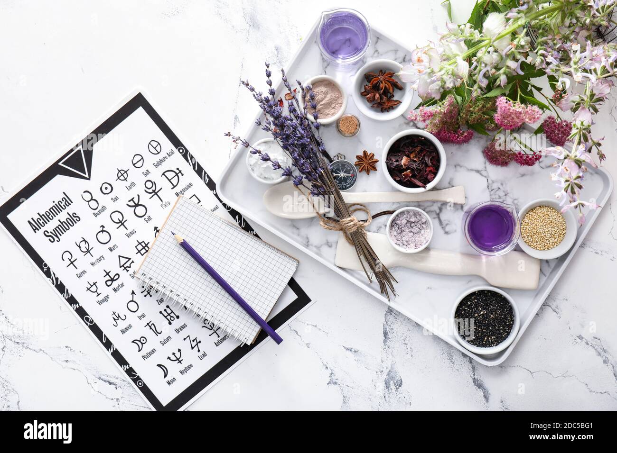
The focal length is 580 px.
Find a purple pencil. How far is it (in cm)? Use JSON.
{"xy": [228, 288], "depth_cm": 64.2}
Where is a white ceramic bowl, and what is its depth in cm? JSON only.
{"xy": [500, 344], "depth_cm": 62.7}
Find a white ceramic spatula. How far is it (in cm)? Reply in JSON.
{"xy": [449, 264], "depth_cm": 63.0}
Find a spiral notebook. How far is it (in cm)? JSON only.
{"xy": [226, 258], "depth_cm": 65.5}
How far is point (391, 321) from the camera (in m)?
0.666
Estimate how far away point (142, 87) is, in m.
0.670
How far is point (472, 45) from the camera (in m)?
0.536
